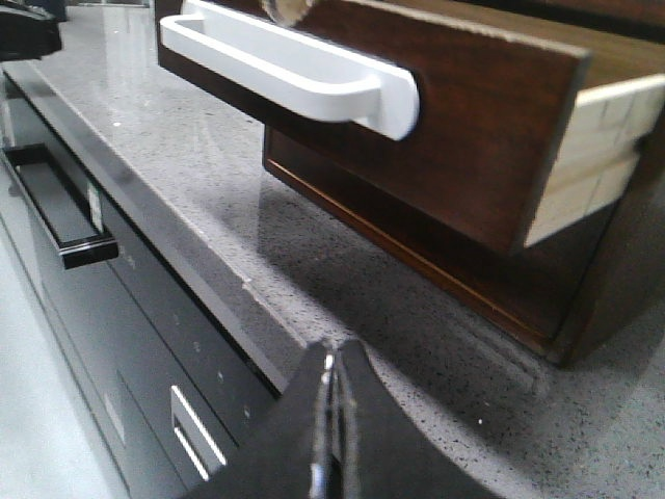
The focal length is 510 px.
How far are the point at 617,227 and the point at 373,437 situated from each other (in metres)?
0.243

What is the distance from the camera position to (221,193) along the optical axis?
18.47 inches

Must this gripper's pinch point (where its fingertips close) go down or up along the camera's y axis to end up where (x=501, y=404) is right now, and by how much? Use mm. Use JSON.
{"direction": "down", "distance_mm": 61}

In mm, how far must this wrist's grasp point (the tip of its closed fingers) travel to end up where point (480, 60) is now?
134

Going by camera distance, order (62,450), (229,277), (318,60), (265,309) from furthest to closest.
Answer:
1. (62,450)
2. (229,277)
3. (265,309)
4. (318,60)

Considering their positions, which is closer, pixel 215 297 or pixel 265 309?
pixel 265 309

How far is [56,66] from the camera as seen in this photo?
0.760 m

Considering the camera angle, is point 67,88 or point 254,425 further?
point 67,88

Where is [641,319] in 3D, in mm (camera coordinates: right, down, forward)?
(225, 60, 378)

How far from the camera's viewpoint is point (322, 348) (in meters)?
0.109

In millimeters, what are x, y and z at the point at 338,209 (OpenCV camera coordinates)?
(1, -26, 448)

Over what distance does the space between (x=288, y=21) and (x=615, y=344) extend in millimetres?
294

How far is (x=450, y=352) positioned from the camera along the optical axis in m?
0.320

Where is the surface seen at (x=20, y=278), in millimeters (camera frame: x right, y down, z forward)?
(-946, 118, 1536)

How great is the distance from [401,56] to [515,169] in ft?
0.233

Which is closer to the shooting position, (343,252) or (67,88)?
(343,252)

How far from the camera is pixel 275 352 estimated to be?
0.336m

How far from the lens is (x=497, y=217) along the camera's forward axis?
0.202 m

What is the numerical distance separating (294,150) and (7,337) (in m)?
1.275

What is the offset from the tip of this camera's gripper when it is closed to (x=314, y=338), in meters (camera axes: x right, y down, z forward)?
(-0.015, 0.030, 0.199)

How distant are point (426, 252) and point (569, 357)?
0.390ft

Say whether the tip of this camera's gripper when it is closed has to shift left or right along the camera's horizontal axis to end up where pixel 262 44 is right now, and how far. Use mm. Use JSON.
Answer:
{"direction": "left", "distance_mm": 41}

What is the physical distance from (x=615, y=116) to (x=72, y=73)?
74.7 cm

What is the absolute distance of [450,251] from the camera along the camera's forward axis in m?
0.362

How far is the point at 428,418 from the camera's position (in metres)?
0.273

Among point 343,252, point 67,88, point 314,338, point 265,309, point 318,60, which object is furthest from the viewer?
point 67,88

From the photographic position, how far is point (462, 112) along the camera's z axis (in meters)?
0.202
